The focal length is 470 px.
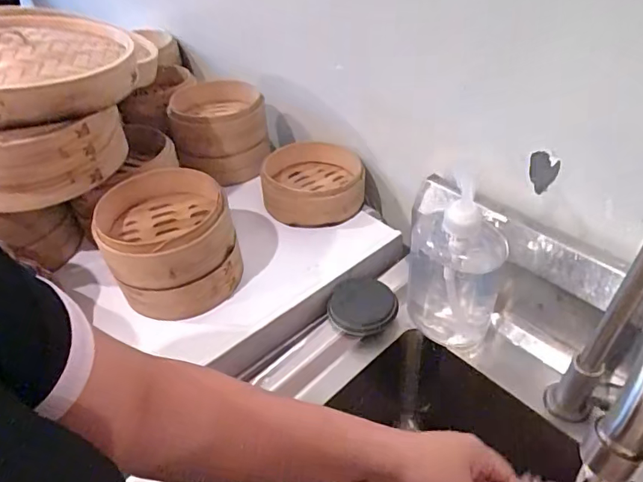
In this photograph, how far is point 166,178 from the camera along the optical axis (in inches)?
22.78

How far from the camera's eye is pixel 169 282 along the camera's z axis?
498 millimetres

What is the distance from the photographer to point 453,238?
0.454 metres

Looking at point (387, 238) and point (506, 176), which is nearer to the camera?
point (506, 176)

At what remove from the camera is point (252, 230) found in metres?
0.660

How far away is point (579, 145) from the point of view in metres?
0.455

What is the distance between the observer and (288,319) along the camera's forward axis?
55.0cm

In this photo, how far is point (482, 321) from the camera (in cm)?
52.9

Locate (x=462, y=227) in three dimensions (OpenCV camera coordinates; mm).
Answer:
(131, -12, 440)

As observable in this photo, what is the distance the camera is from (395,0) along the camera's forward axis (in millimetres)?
401

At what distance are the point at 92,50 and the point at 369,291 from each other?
42.0 cm

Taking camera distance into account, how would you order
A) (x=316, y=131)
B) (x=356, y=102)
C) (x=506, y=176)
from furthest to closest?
1. (x=316, y=131)
2. (x=356, y=102)
3. (x=506, y=176)

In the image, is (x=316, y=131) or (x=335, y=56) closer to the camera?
(x=335, y=56)

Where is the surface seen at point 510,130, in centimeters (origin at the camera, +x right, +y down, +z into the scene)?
(19.3, -11.2, 48.6)

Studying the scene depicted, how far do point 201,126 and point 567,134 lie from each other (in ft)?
1.532

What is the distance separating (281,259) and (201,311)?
0.128m

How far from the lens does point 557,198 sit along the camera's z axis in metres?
0.515

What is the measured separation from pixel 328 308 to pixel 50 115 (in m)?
0.356

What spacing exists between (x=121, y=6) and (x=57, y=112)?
0.789m

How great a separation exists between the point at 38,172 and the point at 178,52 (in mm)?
537

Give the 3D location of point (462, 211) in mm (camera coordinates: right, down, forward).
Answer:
(130, -27, 437)

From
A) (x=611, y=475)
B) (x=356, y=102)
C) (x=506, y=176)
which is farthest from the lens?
(x=356, y=102)
